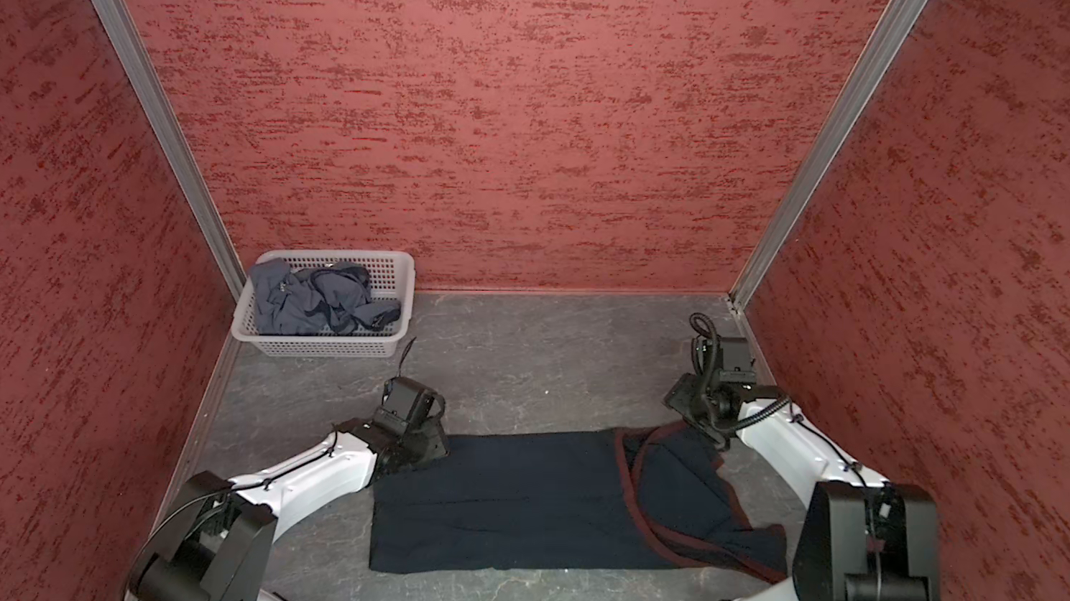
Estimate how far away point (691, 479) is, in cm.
93.0
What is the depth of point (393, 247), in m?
1.170
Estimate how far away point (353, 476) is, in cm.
60.5
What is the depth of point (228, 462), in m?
0.958
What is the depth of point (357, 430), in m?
0.655
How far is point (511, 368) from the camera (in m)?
1.102
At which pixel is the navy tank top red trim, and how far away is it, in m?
(608, 499), 0.892 m
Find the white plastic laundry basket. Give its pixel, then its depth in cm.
(291, 303), 110.1 cm
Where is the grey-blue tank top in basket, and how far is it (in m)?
(287, 298), 1.112 m
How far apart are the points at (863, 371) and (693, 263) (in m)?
0.425
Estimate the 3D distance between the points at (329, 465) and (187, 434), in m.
0.632
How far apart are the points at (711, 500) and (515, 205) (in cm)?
67.0
